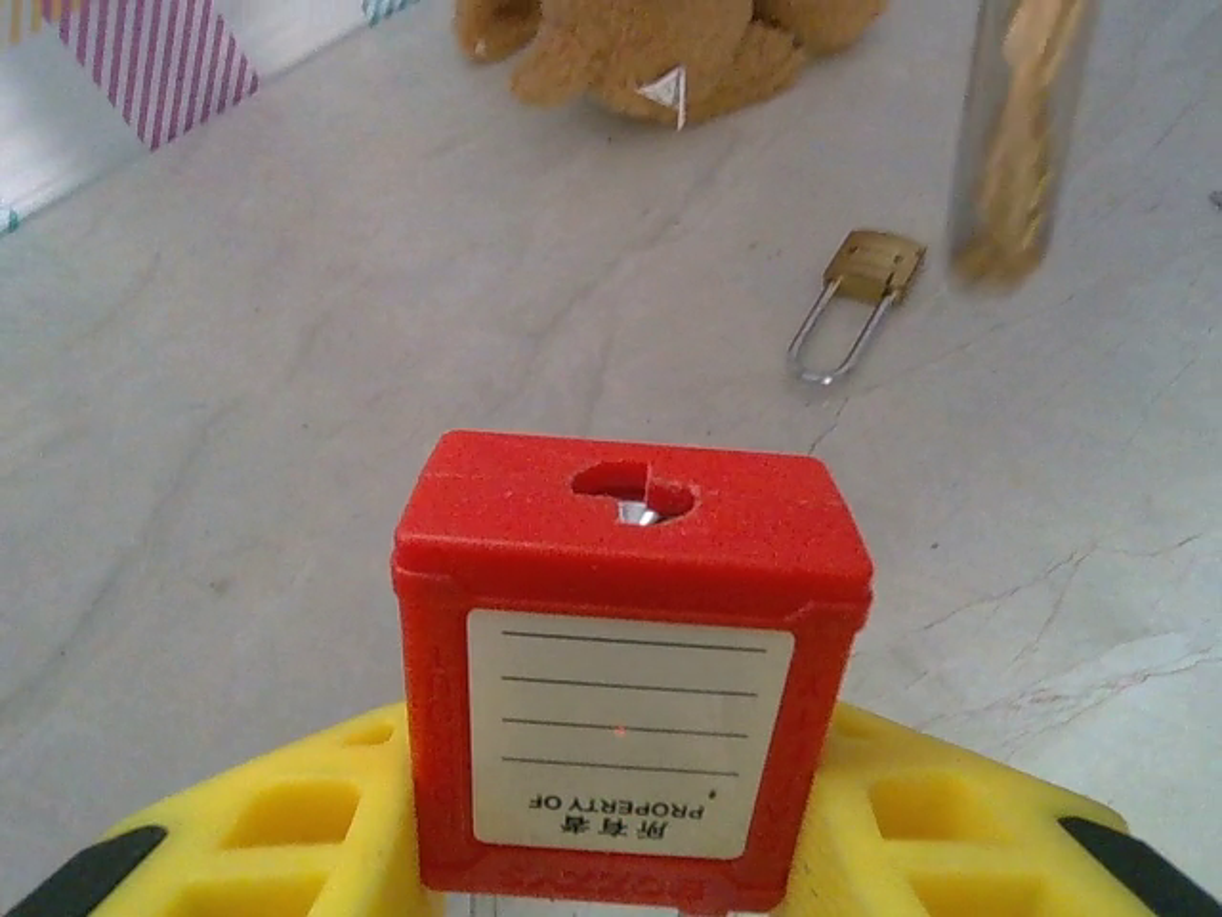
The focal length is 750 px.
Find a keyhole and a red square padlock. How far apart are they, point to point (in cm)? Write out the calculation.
Keyhole: at (646, 501), depth ≈ 6.8 cm
Red square padlock: at (634, 616), depth ≈ 6.0 cm
Gap across the image ≈ 0.9 cm
Depth gap = 6.8 - 6.0 = 0.8 cm
Straight-line distance = sqrt(gap across the image^2 + depth gap^2) = sqrt(0.9^2 + 0.8^2) = 1.2 cm
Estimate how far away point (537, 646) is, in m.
0.06
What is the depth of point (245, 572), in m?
0.27
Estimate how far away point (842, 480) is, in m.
0.24
